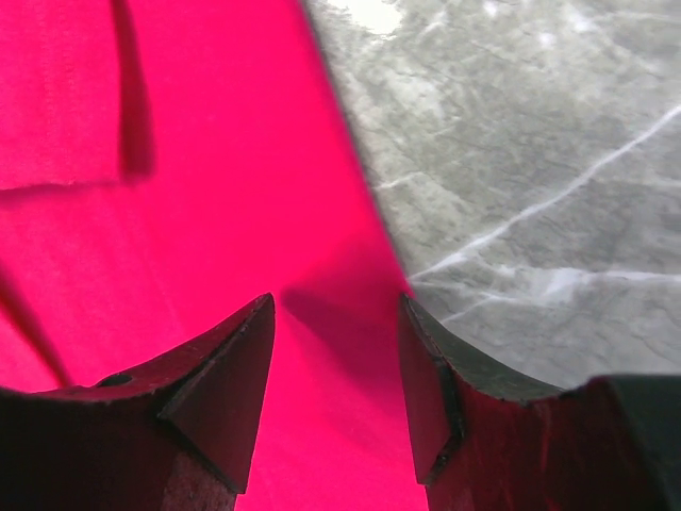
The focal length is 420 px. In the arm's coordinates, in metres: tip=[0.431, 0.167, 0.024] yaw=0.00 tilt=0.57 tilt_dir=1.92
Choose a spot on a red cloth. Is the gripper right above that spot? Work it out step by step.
Red cloth: pixel (237, 199)
Where the gripper would land: (337, 300)
Error right in the picture ~ -0.035 m
Error up in the picture ~ 0.036 m
Picture right, in the arm's axes = (cos(yaw), sin(yaw)) = (cos(0.00), sin(0.00)) = (1.000, 0.000)
Picture up, in the arm's axes = (-sin(yaw), cos(yaw)) = (0.000, 1.000)
Move = error right * picture right + error up * picture up = -0.035 * (1.000, 0.000) + 0.036 * (0.000, 1.000) = (-0.035, 0.036) m
Goal = tip + move = (0.431, 0.167) + (-0.035, 0.036) = (0.396, 0.203) m
Distance to move = sqrt((-0.035)**2 + 0.036**2) = 0.050 m
Lined up (within 0.02 m)? 0.050 >= 0.02, so no
